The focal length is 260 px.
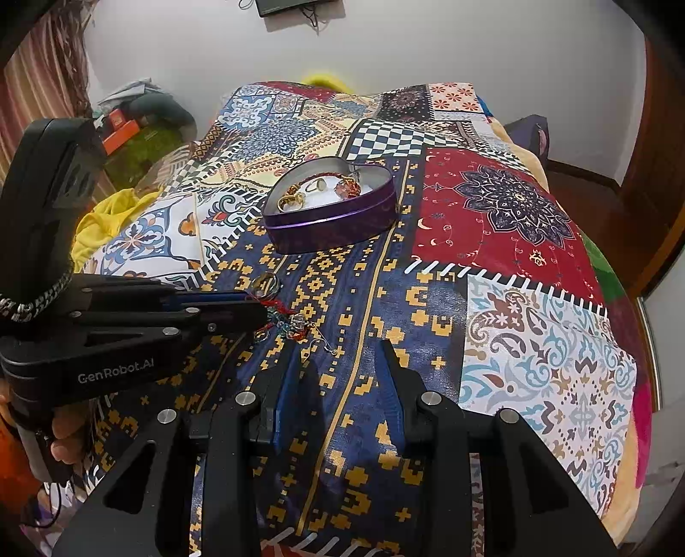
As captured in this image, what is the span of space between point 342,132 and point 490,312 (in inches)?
11.37

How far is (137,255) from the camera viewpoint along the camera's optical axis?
0.188m

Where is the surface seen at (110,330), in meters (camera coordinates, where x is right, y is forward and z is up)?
(-0.090, 0.077, -0.019)

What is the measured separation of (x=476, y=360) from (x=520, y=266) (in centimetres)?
7.6

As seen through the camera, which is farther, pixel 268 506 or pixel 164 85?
pixel 164 85

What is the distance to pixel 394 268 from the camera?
15.3cm

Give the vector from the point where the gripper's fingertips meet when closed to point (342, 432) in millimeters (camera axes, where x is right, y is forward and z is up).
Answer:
(3, -25, -30)

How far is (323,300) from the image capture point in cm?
15.6

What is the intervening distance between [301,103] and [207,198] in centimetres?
42.3

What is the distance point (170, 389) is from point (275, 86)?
31.02 inches

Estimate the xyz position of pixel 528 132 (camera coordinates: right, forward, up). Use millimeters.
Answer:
(936, 859, 727)

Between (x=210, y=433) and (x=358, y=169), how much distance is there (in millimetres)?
202

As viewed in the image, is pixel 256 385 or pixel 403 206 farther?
pixel 403 206

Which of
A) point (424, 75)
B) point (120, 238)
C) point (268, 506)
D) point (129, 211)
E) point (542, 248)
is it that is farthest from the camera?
point (424, 75)

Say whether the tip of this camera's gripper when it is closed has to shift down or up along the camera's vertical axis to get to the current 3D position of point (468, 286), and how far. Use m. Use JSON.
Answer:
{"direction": "up", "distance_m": 0.035}

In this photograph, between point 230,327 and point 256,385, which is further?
point 230,327

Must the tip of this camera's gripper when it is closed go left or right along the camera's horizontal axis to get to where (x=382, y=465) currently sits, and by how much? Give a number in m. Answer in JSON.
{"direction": "right", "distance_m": 0.019}

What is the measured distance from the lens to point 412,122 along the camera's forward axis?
0.504 meters

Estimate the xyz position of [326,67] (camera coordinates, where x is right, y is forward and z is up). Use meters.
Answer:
(-0.041, 1.038, 1.125)

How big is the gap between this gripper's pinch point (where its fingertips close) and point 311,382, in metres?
0.018

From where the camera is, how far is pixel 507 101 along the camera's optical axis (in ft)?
3.061

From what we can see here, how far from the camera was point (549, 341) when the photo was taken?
0.322ft

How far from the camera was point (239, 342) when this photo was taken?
0.483 ft

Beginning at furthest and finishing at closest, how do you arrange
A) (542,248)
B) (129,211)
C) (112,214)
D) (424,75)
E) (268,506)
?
1. (424,75)
2. (112,214)
3. (129,211)
4. (542,248)
5. (268,506)

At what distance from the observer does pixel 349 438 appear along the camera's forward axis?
0.102 metres

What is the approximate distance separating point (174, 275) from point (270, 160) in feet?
0.614

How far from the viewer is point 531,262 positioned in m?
0.140
